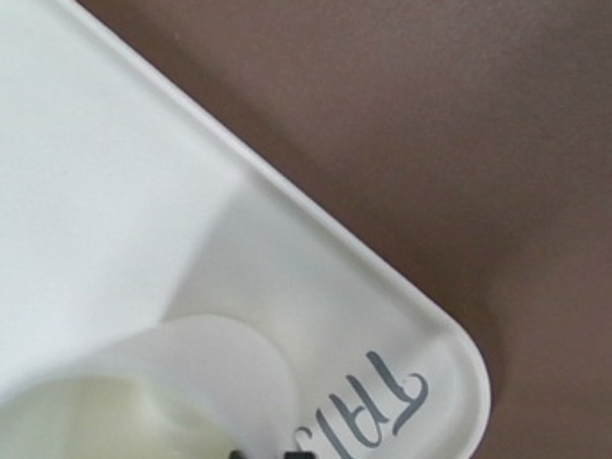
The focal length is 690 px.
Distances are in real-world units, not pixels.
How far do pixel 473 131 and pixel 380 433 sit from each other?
0.101 metres

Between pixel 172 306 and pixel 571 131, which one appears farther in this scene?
pixel 172 306

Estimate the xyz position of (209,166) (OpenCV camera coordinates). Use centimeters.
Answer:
(-3.0, -2.0, 21.8)

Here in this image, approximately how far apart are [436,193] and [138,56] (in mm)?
100

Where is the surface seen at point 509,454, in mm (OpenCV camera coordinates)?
(67, 74, 224)

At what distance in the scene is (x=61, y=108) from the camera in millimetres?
221

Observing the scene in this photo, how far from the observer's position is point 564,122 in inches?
8.01

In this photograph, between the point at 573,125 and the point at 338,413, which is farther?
the point at 338,413

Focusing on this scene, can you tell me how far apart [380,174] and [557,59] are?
61 millimetres

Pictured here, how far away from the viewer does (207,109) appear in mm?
218

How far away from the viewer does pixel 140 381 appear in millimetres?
222

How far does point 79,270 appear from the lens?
0.231m

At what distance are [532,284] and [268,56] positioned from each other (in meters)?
0.108

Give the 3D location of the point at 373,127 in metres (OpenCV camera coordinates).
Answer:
(0.021, -0.031, 0.212)

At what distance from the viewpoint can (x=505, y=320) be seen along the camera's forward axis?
8.53 inches

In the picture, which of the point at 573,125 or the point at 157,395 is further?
the point at 157,395

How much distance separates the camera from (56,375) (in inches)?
7.95

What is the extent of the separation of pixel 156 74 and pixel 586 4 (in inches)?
5.03

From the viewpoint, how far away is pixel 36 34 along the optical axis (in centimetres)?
21.7

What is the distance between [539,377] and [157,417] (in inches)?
4.86

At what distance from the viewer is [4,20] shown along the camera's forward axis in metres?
0.217
